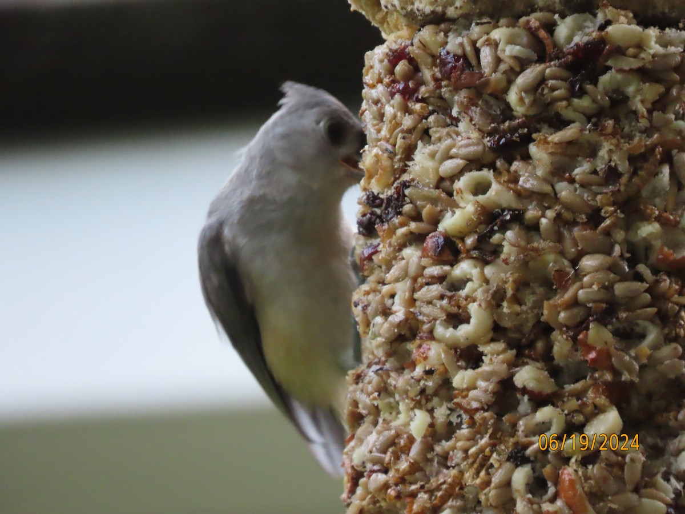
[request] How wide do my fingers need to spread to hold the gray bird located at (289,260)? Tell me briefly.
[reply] Approximately 4.8 cm.
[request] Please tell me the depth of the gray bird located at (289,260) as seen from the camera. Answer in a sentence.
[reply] Its depth is about 37.4 cm.
